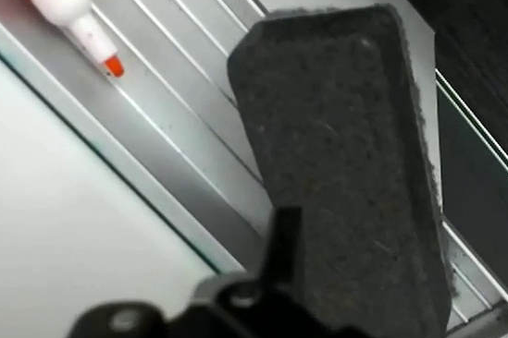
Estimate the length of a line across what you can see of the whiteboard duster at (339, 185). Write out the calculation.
Actual span ≈ 5.5 cm
Endpoints: (270, 200), (431, 167)
Span in the image = √((431 - 270)² + (200 - 167)²) = 164 px
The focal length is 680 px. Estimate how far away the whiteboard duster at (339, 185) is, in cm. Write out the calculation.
Depth = focal length · actual span / span in the image = 680 · 5.5 / 164 = 22.8 cm
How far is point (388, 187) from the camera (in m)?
0.218
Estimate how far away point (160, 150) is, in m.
0.252
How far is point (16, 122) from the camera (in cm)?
21.3
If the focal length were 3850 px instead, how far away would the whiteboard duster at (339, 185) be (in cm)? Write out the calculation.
Depth = focal length · actual span / span in the image = 3850 · 5.5 / 164 = 129.1 cm
